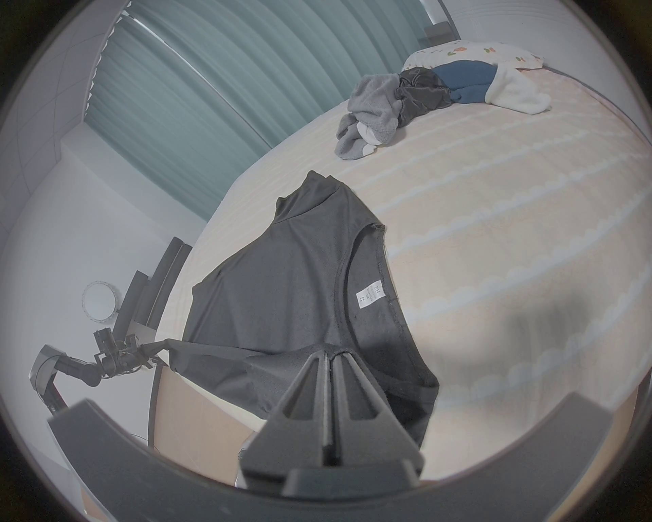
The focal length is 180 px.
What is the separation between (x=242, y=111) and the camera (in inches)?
45.62

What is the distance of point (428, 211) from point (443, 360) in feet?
0.533

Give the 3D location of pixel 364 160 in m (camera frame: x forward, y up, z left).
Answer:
(0.331, 0.208, -0.080)

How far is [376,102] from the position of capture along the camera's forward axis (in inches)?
10.95

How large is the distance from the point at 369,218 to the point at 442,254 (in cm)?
10.0

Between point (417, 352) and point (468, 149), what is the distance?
11.53 inches

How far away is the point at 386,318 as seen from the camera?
158mm

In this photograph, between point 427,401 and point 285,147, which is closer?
point 427,401

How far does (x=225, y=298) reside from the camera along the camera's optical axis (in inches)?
13.98

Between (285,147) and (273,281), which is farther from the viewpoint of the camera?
(285,147)

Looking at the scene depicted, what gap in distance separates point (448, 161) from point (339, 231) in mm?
199

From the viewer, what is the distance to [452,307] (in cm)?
13.0

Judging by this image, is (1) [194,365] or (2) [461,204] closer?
(2) [461,204]

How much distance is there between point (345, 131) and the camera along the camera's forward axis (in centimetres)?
40.4

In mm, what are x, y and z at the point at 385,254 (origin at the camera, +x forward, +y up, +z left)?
(198, 8, -69)

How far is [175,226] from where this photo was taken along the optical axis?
2.026m

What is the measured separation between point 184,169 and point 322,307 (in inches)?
100.47

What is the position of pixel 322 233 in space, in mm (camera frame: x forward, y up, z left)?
(267, 42, 4)

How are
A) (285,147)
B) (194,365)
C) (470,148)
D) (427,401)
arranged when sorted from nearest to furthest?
(427,401) → (470,148) → (194,365) → (285,147)

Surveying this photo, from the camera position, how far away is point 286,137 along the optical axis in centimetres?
137.3

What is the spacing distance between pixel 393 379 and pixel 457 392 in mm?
52

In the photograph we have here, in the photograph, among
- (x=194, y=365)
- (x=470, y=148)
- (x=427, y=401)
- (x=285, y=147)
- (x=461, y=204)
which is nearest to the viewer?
(x=427, y=401)

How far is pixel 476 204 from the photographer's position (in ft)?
0.514
